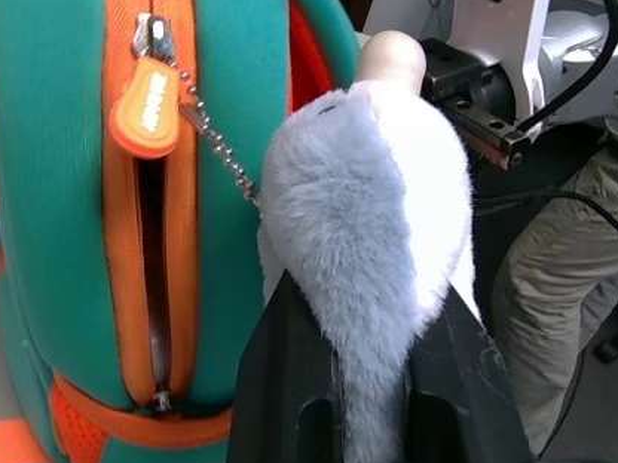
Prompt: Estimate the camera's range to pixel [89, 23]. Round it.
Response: Roughly 5 in from the viewpoint.

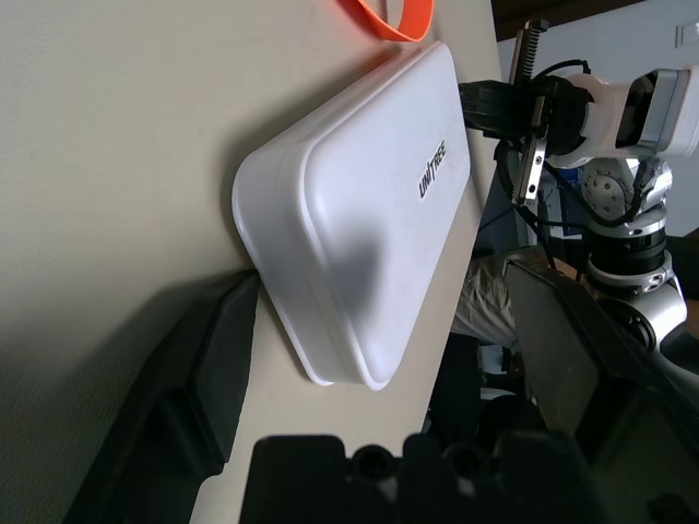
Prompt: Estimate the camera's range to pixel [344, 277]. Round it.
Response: Roughly 5 in from the viewpoint.

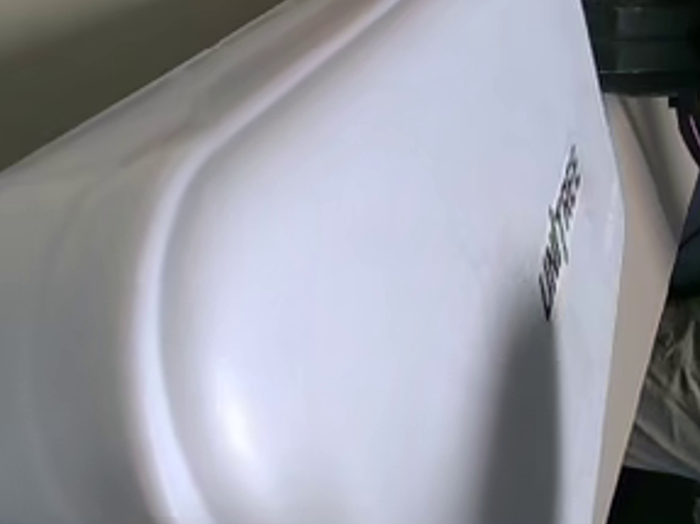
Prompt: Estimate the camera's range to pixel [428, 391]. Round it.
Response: Roughly 4 in from the viewpoint.

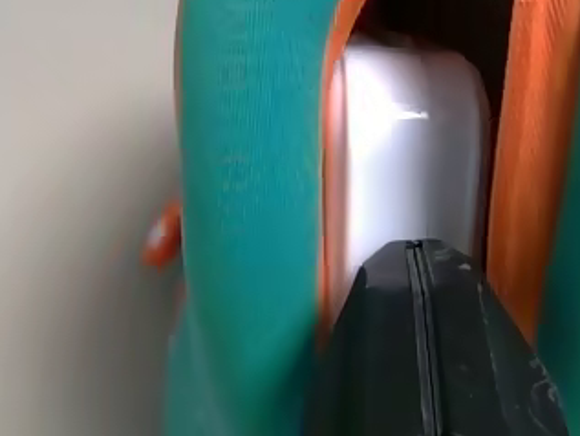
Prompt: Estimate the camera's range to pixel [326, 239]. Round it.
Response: Roughly 4 in from the viewpoint.

